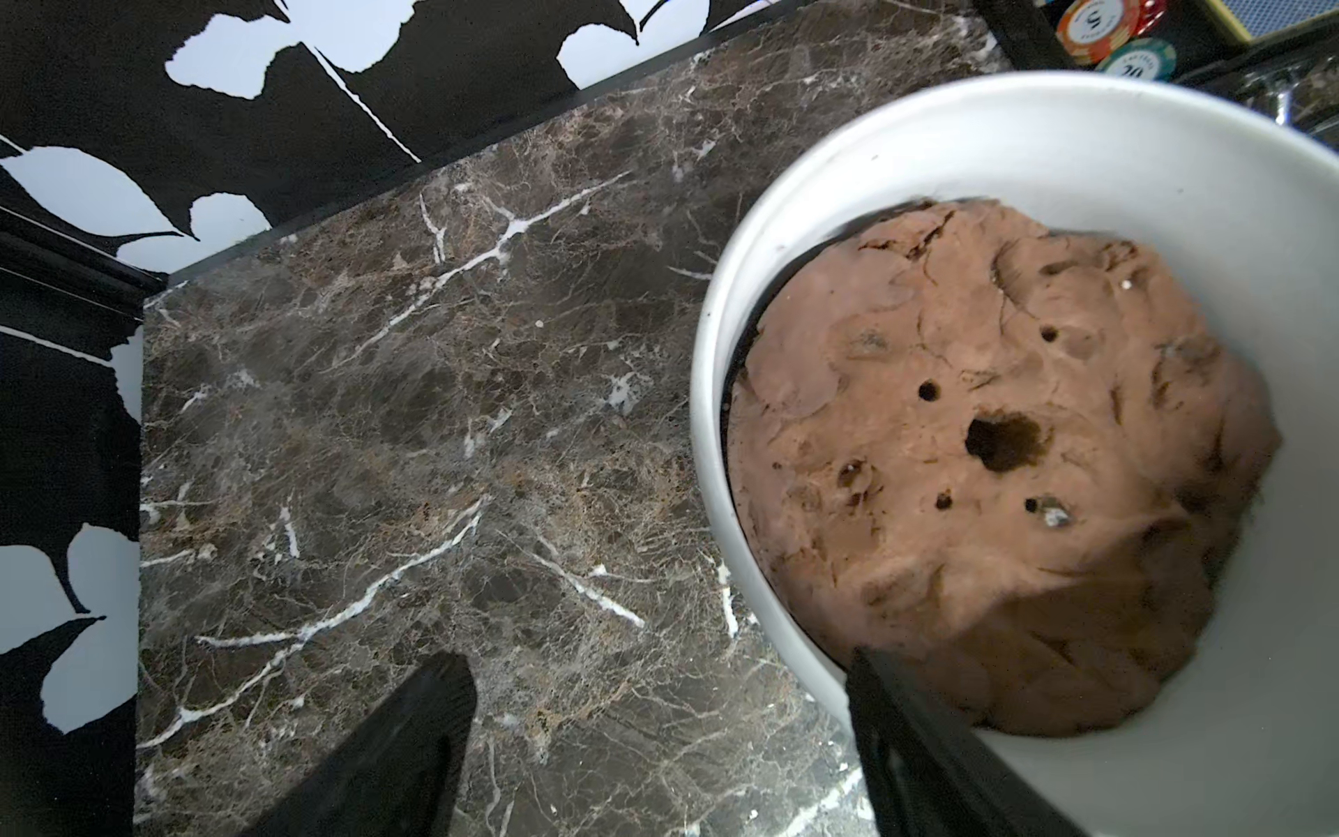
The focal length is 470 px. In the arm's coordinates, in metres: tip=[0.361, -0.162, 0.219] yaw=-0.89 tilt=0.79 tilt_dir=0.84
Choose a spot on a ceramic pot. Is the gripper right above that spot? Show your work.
Ceramic pot: pixel (1086, 138)
Going straight down, the gripper lands at: (712, 602)
Error right in the picture ≈ 0.137 m
Error up in the picture ≈ 0.145 m
Picture right, in the arm's axes = (cos(yaw), sin(yaw)) = (cos(-0.89), sin(-0.89)) = (0.629, -0.777)
Picture up, in the arm's axes = (-sin(yaw), cos(yaw)) = (0.777, 0.629)
Move = error right × picture right + error up × picture up = 0.137 × (0.629, -0.777) + 0.145 × (0.777, 0.629) = (0.199, -0.015) m
Target = tip + move = (0.361, -0.162) + (0.199, -0.015) = (0.560, -0.177) m
Distance to move = √(0.199² + (-0.015)²) = 0.200 m
Lined up (within 0.02 m)? 0.200 ≥ 0.02, so no
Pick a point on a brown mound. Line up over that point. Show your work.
Brown mound: pixel (978, 471)
Going straight down, the gripper lands at: (712, 602)
Error right in the picture ≈ 0.099 m
Error up in the picture ≈ 0.047 m
Picture right, in the arm's axes = (cos(yaw), sin(yaw)) = (cos(-0.89), sin(-0.89)) = (0.629, -0.777)
Picture up, in the arm's axes = (-sin(yaw), cos(yaw)) = (0.777, 0.629)
Move = error right × picture right + error up × picture up = 0.099 × (0.629, -0.777) + 0.047 × (0.777, 0.629) = (0.099, -0.047) m
Target = tip + move = (0.361, -0.162) + (0.099, -0.047) = (0.460, -0.209) m
Distance to move = √(0.099² + (-0.047)²) = 0.110 m
Lined up before moving (within 0.02 m)? 0.110 ≥ 0.02, so no
